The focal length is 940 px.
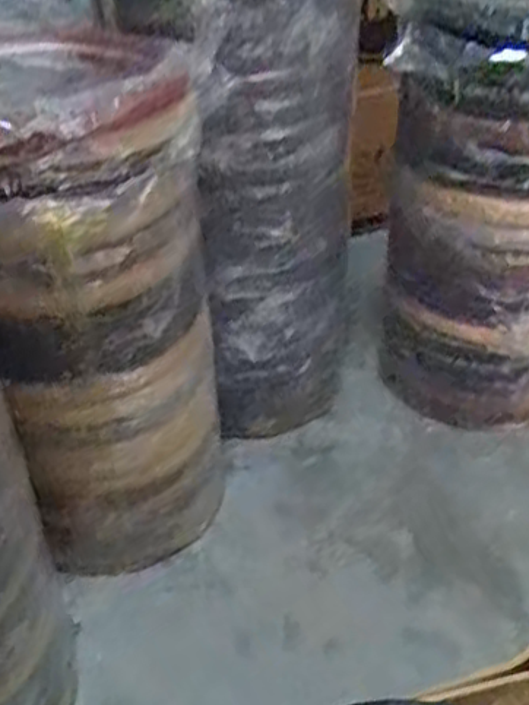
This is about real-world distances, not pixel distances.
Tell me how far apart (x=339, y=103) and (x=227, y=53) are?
0.225 m

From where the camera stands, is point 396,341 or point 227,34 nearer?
point 227,34

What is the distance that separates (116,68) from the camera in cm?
123.7

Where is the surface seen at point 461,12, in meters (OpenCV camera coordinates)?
(0.268, -0.463, 1.339)

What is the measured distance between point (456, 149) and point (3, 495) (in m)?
0.836

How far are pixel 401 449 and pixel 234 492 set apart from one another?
0.308 m

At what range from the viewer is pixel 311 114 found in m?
1.399

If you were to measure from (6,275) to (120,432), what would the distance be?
11.61 inches

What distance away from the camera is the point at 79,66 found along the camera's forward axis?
1.227m

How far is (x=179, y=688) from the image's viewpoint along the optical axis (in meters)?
1.363

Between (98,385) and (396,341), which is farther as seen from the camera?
(396,341)

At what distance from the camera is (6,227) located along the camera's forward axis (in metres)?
1.056

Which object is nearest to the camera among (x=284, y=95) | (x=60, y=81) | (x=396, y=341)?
(x=60, y=81)

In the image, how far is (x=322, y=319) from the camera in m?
1.618

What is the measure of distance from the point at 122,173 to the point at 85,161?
5.8 cm

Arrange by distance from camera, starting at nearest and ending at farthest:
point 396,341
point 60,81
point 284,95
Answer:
point 60,81 < point 284,95 < point 396,341

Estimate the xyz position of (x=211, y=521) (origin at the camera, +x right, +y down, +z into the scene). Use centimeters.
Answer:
(-8.8, 28.0, 153.3)

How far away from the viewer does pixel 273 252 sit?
1490 mm

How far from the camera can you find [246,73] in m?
1.312

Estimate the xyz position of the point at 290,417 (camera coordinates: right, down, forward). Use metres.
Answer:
(0.046, 0.118, 1.687)

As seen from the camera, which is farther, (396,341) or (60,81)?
(396,341)

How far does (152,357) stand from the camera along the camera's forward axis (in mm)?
1268

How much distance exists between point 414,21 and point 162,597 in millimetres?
929
